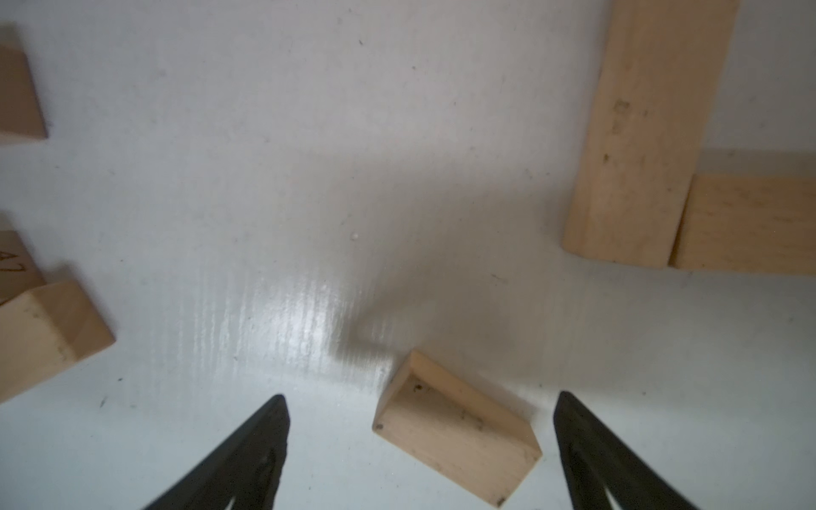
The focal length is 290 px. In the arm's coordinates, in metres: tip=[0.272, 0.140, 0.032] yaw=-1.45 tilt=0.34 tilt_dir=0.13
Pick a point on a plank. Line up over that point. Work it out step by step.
Plank: at (667, 38)
Where the gripper would land: (413, 390)
Offset right in the picture ≈ 0.076 m
Offset up in the picture ≈ 0.113 m
Picture right, in the arm's axes = (cos(yaw), sin(yaw)) = (cos(-1.45), sin(-1.45)) = (0.121, -0.993)
Picture up, in the arm's axes = (-sin(yaw), cos(yaw)) = (0.993, 0.121)
Move = offset right · picture right + offset up · picture up = 0.076 · (0.121, -0.993) + 0.113 · (0.993, 0.121) = (0.121, -0.062) m
New position = tip + move = (0.272, 0.140) + (0.121, -0.062) = (0.393, 0.078) m
Distance to move = √(0.121² + (-0.062)²) = 0.136 m
Already lined up (within 0.02 m)? 0.136 ≥ 0.02, so no
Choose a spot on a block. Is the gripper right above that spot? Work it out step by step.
Block: at (434, 417)
Where the gripper would land: (413, 390)
Offset right in the picture ≈ 0.009 m
Offset up in the picture ≈ -0.011 m
Picture right, in the arm's axes = (cos(yaw), sin(yaw)) = (cos(-1.45), sin(-1.45)) = (0.121, -0.993)
Picture up, in the arm's axes = (-sin(yaw), cos(yaw)) = (0.993, 0.121)
Move = offset right · picture right + offset up · picture up = 0.009 · (0.121, -0.993) + (-0.011) · (0.993, 0.121) = (-0.010, -0.010) m
New position = tip + move = (0.272, 0.140) + (-0.010, -0.010) = (0.262, 0.130) m
Distance to move = √((-0.010)² + (-0.010)²) = 0.014 m
Lined up (within 0.02 m)? 0.014 < 0.02, so yes
